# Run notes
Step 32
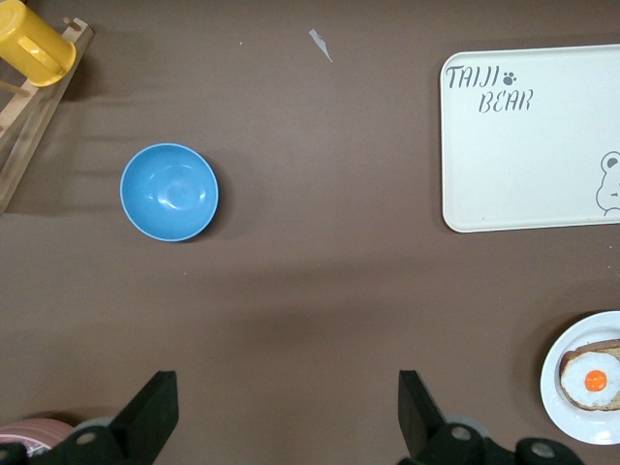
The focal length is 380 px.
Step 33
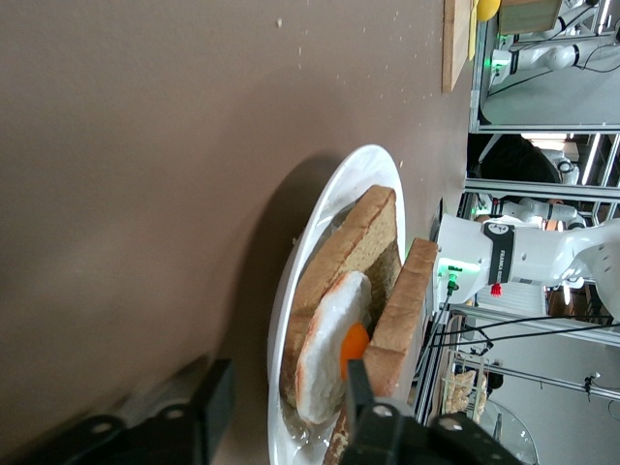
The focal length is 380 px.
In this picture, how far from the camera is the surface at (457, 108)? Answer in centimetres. around 93.8 centimeters
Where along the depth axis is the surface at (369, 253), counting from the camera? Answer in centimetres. around 25.3 centimeters
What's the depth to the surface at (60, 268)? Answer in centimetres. around 10.0 centimeters
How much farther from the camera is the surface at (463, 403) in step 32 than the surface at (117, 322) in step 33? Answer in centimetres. 49.6 centimeters
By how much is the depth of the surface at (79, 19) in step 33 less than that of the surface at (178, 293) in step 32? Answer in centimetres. 48.3 centimeters
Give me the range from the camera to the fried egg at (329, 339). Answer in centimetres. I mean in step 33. around 20.9 centimeters
